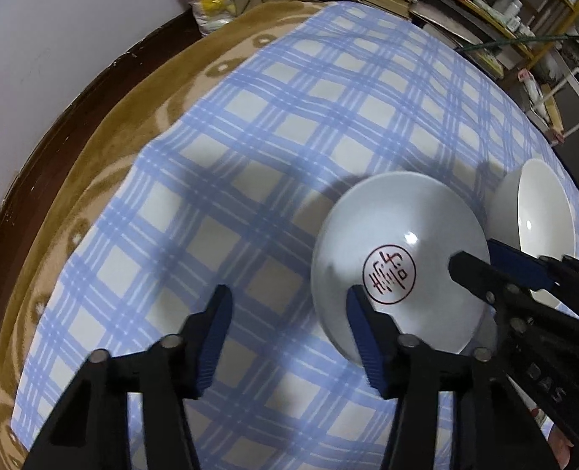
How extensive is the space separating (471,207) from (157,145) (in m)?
0.270

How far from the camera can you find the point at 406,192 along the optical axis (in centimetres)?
14.4

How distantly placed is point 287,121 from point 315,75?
6.8cm

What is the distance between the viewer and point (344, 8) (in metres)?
0.279

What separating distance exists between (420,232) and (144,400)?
175 millimetres

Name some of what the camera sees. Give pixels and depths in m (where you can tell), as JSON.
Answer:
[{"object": "brown blanket", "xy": [125, 118], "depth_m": 0.274}, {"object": "larger plain white bowl", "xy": [542, 211]}, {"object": "cloth", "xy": [277, 127], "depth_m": 0.196}]

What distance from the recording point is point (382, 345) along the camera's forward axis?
0.074 meters

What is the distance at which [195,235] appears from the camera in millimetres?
166

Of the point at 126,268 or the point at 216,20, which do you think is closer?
the point at 126,268

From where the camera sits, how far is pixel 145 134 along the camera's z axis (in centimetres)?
19.4

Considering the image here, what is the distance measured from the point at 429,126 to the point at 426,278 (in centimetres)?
14.6

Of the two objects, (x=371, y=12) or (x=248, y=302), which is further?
(x=371, y=12)

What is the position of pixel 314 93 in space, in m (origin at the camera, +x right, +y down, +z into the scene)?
(0.023, -0.126, 0.208)

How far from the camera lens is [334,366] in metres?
0.153

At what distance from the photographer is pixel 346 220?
0.141 meters

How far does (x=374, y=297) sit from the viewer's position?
0.163 metres

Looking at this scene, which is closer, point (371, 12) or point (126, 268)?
point (126, 268)

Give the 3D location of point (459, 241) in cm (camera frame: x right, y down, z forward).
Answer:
(11.0, 0.6, 14.3)
